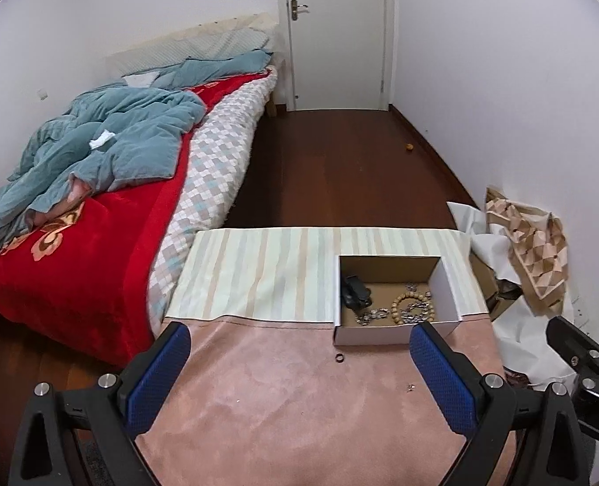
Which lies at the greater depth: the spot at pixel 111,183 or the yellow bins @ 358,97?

No yellow bins in view, so I can't say.

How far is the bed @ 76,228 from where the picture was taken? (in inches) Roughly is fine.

The depth of the bed @ 76,228 is 20 in.

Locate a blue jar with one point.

I don't see any blue jar in this image.

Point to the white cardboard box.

388,335

